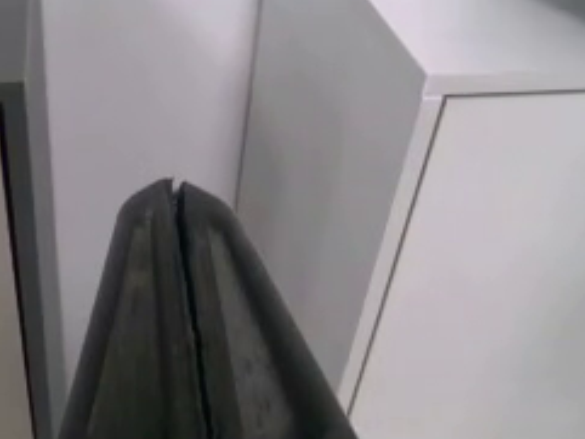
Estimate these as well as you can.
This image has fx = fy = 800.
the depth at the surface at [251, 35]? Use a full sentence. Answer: The distance from the camera to the surface at [251, 35] is 608 mm.
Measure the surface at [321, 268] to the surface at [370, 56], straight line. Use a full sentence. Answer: From the surface at [321, 268] to the surface at [370, 56] it is 137 mm.
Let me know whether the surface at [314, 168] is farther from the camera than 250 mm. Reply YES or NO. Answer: YES.
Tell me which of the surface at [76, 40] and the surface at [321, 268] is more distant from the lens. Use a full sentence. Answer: In this photo, of the surface at [76, 40] and the surface at [321, 268], the more distant one is the surface at [76, 40].
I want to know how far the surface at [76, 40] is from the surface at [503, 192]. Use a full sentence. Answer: The Euclidean distance from the surface at [76, 40] to the surface at [503, 192] measures 336 mm.
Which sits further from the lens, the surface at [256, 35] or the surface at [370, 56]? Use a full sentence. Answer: Between the surface at [370, 56] and the surface at [256, 35], the greater distance from the camera belongs to the surface at [256, 35].
